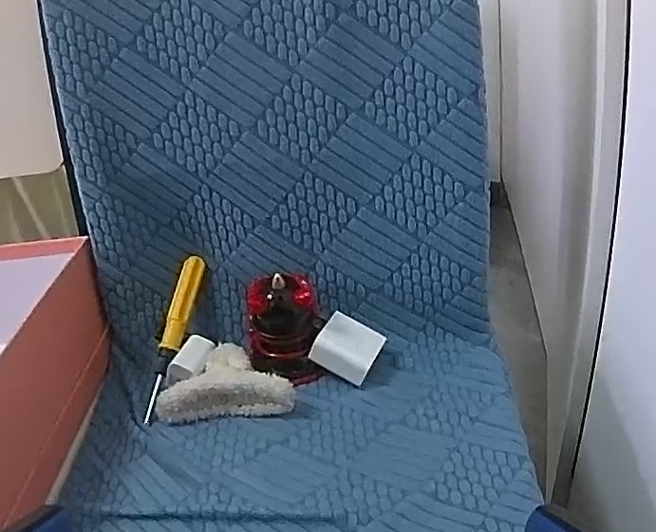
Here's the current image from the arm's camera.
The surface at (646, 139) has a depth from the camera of 48.2 cm.
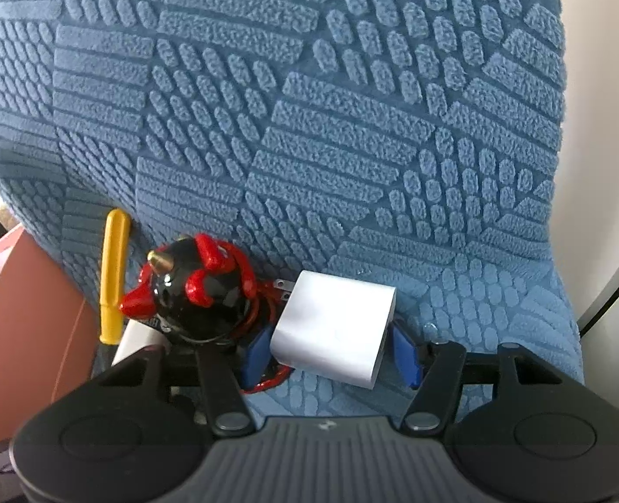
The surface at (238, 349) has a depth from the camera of 10.1 cm.
